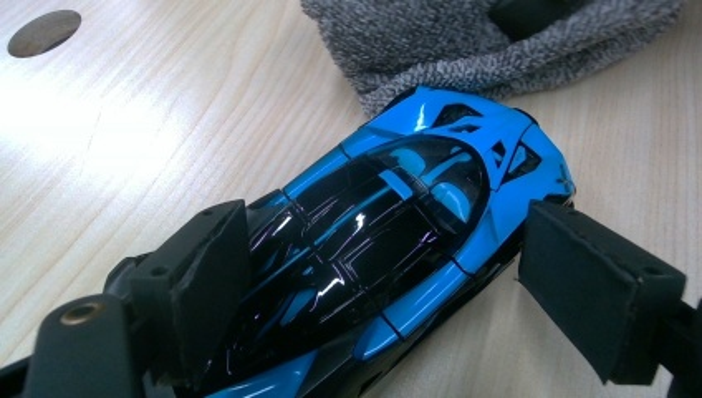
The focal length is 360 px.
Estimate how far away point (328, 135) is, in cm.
15.9
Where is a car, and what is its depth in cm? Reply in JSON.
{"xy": [386, 236], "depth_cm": 9.5}
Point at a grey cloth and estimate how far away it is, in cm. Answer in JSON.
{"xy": [403, 43], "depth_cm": 13.4}
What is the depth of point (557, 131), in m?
0.143
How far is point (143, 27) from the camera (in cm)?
22.1
